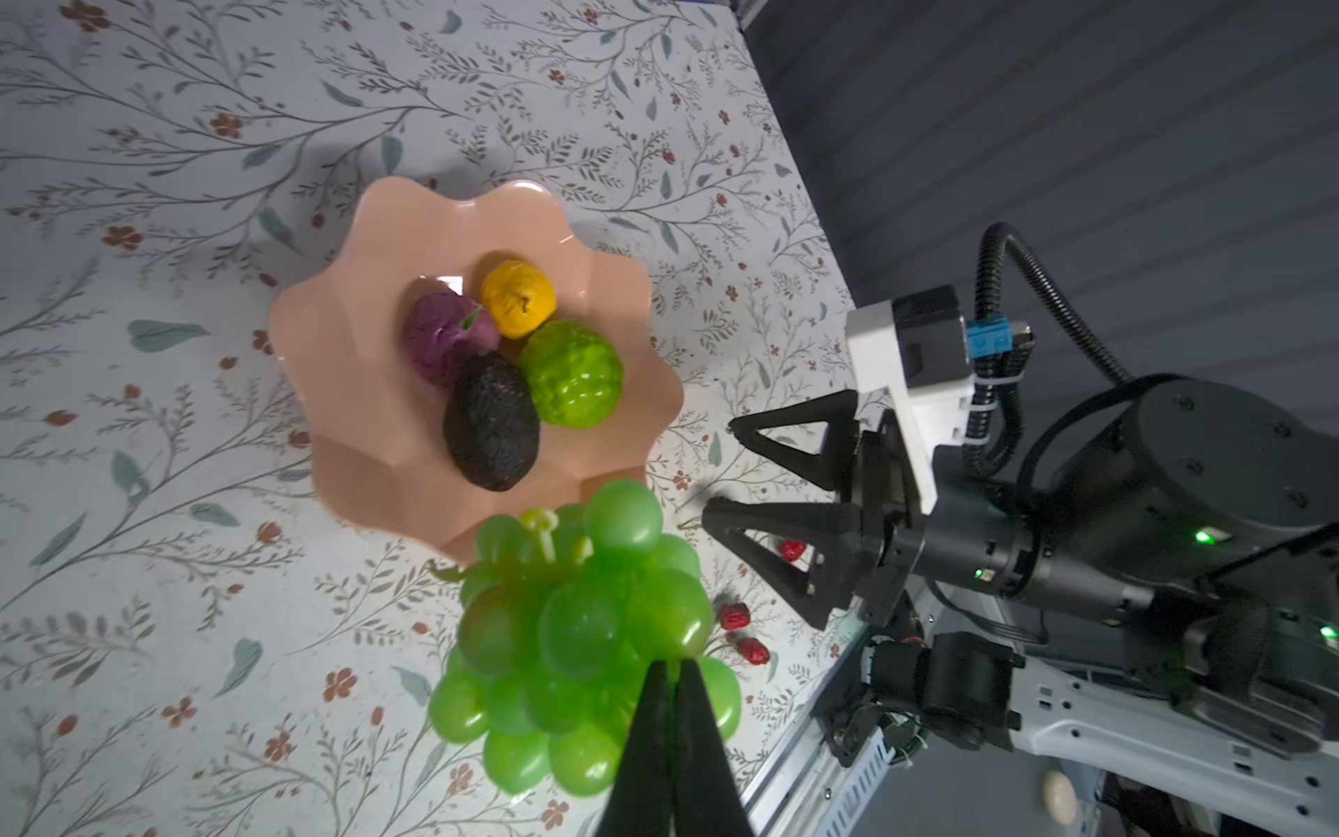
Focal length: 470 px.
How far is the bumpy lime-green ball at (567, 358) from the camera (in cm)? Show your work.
True size: about 7.3 cm
Edges: (553, 321), (593, 425)
Size in pixels = sqrt((593 - 553)^2 + (425 - 321)^2) = 111 px
Depth = focal length * true size / size in pixels = 470 * 7.3 / 111 = 30.9 cm
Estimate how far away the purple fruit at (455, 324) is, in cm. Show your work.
True size: about 5.4 cm
Edges: (411, 361), (480, 305)
Size in pixels = sqrt((480 - 411)^2 + (361 - 305)^2) = 89 px
Depth = focal length * true size / size in pixels = 470 * 5.4 / 89 = 28.5 cm
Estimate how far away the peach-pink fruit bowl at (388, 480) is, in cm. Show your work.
True size: about 23.4 cm
Edges: (304, 407), (649, 305)
Size in pixels = sqrt((649 - 304)^2 + (407 - 305)^2) = 360 px
Depth = focal length * true size / size in pixels = 470 * 23.4 / 360 = 30.6 cm
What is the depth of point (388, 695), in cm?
29.2
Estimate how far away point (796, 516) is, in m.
0.223
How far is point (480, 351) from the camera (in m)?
0.304
